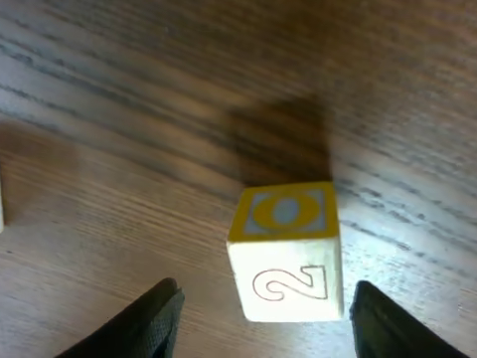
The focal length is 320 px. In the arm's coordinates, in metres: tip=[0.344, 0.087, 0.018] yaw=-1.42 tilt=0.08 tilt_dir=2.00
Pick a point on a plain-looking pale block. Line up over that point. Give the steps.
Plain-looking pale block: pixel (283, 239)
Where the gripper would land: (263, 296)
Gap right in the image ≈ 0.005 m
Gap up in the image ≈ 0.022 m
Image right, in the arm's axes = (cos(yaw), sin(yaw)) = (cos(-1.42), sin(-1.42)) = (0.150, -0.989)
Image up, in the arm's axes = (-sin(yaw), cos(yaw)) = (0.989, 0.150)
Move = gap right · image right + gap up · image up = 0.005 · (0.150, -0.989) + 0.022 · (0.989, 0.150) = (0.023, -0.002) m
Target = tip + move = (0.344, 0.087) + (0.023, -0.002) = (0.367, 0.085) m
Distance to move = √(0.023² + (-0.002)²) = 0.023 m
Already lined up (within 0.02 m)? 0.023 ≥ 0.02, so no
